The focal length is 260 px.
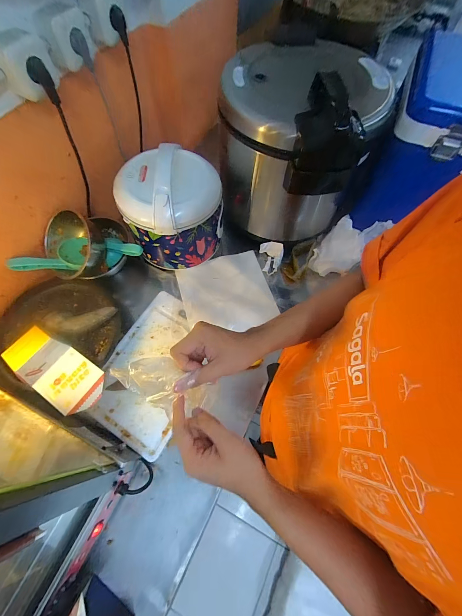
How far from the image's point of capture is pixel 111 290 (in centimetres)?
81.0

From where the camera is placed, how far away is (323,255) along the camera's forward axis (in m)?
0.76

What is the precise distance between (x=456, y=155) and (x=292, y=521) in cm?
72.5

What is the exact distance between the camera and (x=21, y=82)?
504 mm

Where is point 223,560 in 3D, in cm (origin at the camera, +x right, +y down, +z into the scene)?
(-3.6, 122.7, 125.4)

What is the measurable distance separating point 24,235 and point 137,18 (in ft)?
2.47

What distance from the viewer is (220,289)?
0.75 meters

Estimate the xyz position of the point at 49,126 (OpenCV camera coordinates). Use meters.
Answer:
(-0.411, -0.413, 0.586)

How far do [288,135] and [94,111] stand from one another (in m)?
0.49

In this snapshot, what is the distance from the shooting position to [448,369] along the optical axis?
0.600ft

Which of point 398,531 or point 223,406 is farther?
point 223,406

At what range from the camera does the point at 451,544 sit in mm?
154

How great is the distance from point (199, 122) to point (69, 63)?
2.470 ft

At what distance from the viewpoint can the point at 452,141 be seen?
1.711ft

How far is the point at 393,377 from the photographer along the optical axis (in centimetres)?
21.1

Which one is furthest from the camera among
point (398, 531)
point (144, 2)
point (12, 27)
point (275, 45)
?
point (144, 2)

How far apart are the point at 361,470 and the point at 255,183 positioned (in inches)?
25.59

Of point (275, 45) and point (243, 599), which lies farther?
point (243, 599)

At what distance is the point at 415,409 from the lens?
0.615ft

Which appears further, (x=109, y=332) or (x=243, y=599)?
(x=243, y=599)

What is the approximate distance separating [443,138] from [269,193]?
0.36 metres

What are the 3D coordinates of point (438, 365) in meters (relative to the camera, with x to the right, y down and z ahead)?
(0.151, 0.042, 0.188)

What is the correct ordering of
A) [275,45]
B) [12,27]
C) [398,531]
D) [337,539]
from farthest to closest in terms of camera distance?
[275,45]
[12,27]
[337,539]
[398,531]
